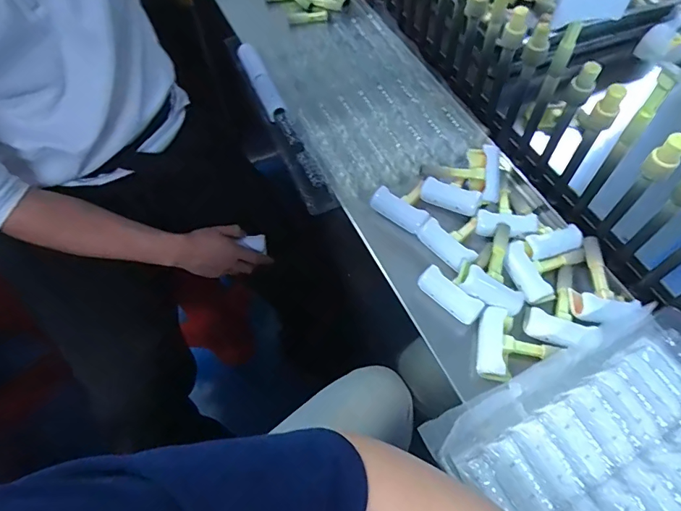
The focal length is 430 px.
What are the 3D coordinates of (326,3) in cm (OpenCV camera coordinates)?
(-2.4, -47.5, 82.0)

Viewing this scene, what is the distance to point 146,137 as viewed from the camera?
2.272 feet

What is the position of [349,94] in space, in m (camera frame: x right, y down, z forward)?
(0.016, -0.244, 0.657)

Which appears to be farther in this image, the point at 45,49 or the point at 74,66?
the point at 74,66

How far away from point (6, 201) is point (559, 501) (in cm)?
69.0

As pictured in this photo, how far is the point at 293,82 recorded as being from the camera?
2.263ft

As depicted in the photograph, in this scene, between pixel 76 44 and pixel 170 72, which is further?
pixel 170 72

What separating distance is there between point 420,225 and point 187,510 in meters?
0.406

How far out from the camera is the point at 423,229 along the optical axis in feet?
1.754

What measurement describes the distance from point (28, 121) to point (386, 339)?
102.3 cm

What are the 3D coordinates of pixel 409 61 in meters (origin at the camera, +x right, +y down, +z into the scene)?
(0.113, -0.312, 0.691)

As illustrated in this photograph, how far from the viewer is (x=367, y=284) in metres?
1.270

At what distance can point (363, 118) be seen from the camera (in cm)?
64.1

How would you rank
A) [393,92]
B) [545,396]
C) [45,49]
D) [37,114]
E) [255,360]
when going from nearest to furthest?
[545,396] → [45,49] → [37,114] → [393,92] → [255,360]

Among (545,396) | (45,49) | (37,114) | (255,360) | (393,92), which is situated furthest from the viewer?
(255,360)

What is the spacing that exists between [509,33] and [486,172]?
16.5 centimetres

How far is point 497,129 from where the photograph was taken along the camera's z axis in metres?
0.604

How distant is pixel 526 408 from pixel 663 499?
12.8 centimetres

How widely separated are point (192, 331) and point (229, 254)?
1.406 ft

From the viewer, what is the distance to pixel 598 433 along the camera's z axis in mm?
382

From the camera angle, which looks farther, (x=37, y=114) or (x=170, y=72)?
(x=170, y=72)

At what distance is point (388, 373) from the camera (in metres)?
0.646

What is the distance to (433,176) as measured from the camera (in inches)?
22.59
